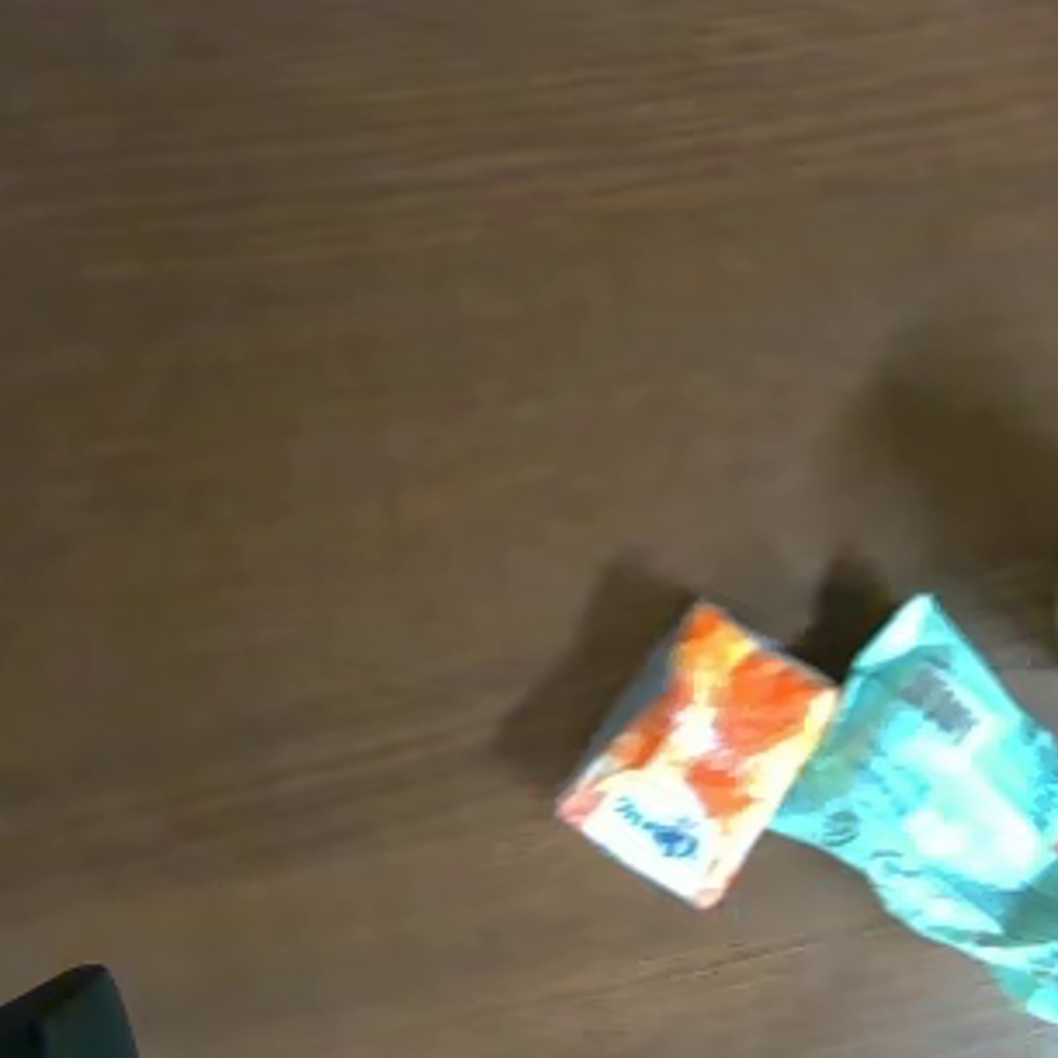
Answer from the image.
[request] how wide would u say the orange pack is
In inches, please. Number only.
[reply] 2.2
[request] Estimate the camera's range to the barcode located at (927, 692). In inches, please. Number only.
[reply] 13.0
